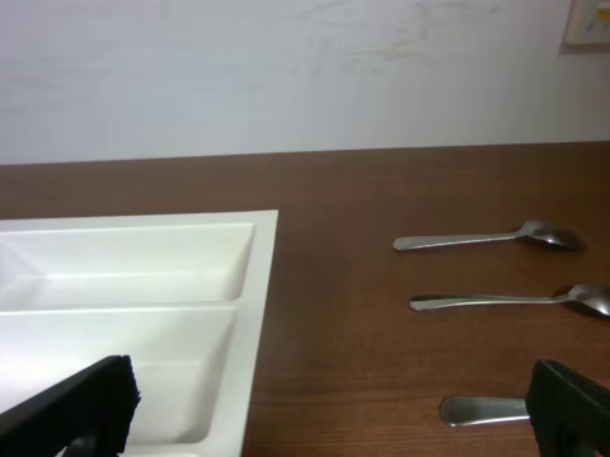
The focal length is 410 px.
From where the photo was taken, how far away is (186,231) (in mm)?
370

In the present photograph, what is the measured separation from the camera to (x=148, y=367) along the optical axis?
0.997 ft

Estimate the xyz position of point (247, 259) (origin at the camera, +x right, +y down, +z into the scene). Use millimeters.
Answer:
(-50, 27, 363)

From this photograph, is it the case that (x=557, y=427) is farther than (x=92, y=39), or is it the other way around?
(x=92, y=39)

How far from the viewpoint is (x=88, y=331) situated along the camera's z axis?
297 millimetres

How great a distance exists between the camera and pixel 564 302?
328 millimetres

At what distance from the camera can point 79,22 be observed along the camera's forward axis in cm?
53.7

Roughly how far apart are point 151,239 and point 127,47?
319 millimetres

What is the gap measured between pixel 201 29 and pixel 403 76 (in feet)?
0.902

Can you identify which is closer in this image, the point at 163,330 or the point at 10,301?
the point at 163,330

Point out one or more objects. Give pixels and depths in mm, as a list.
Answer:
- spoon handle (484, 410): 256 mm

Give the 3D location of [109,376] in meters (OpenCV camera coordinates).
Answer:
(-0.040, 0.031, 0.088)

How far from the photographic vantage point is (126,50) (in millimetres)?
554

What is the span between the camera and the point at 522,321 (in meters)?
0.315

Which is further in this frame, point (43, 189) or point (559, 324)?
point (43, 189)

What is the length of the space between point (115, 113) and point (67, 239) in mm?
282

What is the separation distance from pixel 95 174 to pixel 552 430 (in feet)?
2.043

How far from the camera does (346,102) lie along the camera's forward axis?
22.95 inches
